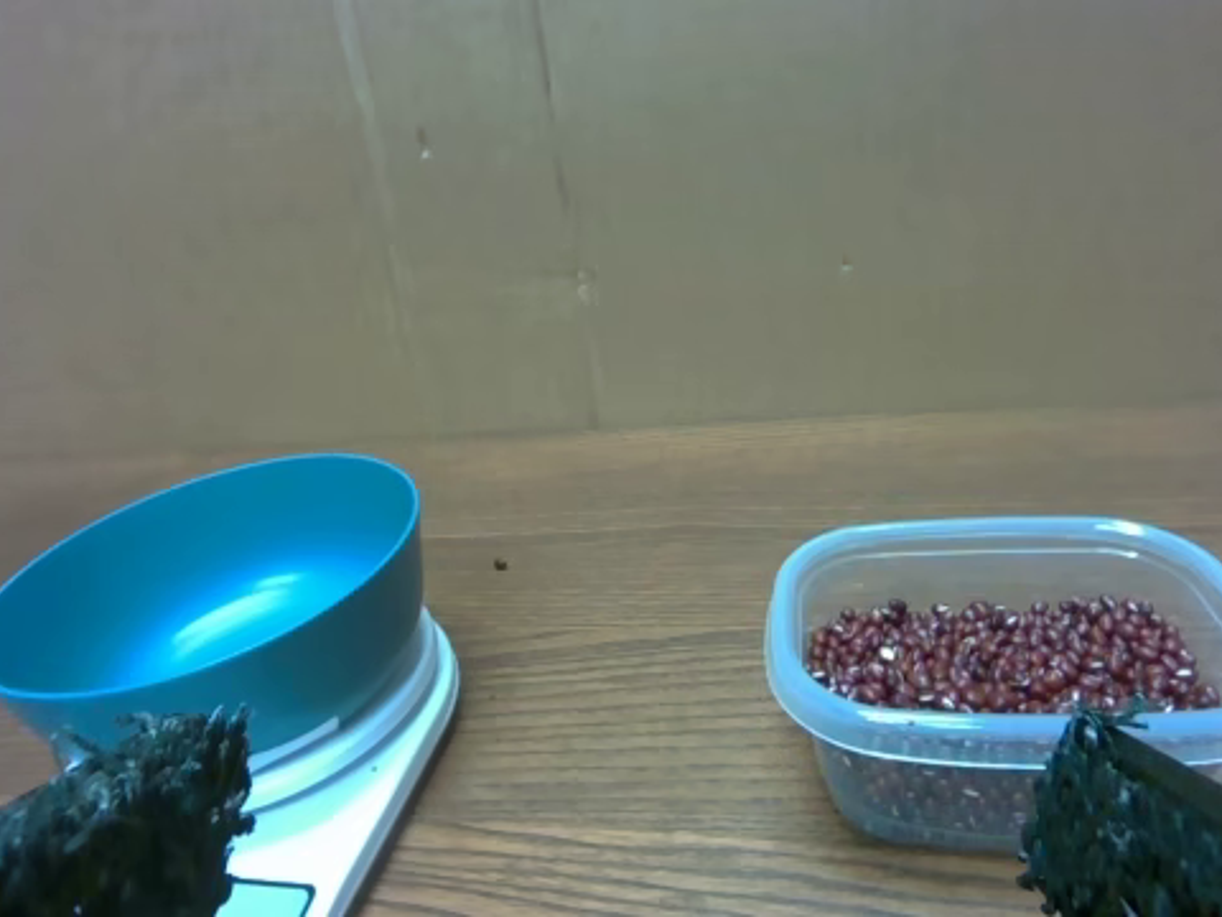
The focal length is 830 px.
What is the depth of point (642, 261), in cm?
59.2
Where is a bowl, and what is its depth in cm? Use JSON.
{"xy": [232, 597], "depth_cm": 39.8}
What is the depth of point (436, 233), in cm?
60.6
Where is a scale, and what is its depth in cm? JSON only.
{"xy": [334, 780], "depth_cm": 31.1}
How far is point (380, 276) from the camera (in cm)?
62.7
